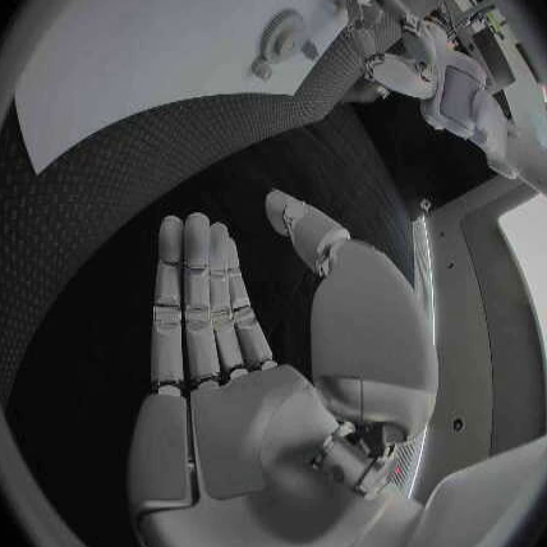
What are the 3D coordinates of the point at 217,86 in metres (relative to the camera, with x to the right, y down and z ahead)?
(-0.062, -0.163, 0.140)

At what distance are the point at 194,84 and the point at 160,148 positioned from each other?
0.230 ft

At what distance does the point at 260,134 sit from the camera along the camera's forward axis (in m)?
0.35

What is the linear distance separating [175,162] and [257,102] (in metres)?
0.15

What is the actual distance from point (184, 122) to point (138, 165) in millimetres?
64

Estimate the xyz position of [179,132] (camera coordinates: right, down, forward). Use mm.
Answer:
(-110, -130, 157)

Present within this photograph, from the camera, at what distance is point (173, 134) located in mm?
152

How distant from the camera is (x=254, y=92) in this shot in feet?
0.65

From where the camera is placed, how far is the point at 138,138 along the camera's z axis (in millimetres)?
115

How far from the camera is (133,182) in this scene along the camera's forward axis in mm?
149

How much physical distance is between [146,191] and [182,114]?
9.6cm

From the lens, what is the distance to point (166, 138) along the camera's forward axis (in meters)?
0.15

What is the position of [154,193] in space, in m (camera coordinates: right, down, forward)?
(-0.170, -0.090, 0.201)

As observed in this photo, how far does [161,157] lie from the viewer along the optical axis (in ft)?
0.54

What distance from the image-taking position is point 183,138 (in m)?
0.17

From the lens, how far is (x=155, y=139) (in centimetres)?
13.5
